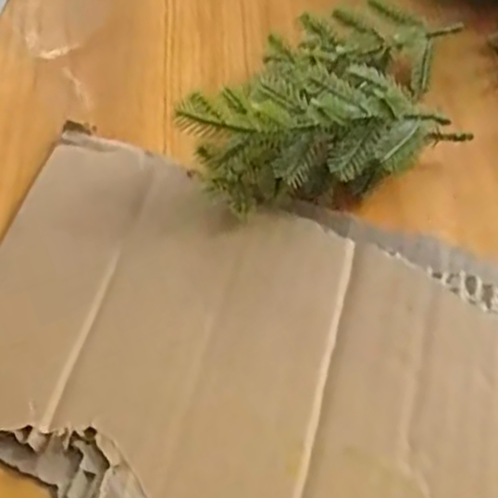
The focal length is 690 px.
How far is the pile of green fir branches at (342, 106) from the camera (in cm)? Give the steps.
Edges: (198, 168), (458, 30)
Actual size: about 12.7 cm
Apparent size = sqrt((458 - 198)^2 + (168 - 30)^2) = 294 px
Depth = focal length * actual size / apparent size = 690 * 12.7 / 294 = 29.8 cm
